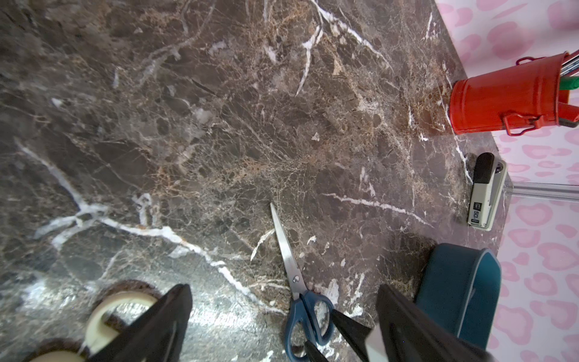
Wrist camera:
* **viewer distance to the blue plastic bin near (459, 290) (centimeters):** 29
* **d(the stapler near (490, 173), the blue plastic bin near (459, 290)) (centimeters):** 26
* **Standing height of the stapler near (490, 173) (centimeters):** 3
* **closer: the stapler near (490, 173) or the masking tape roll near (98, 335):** masking tape roll
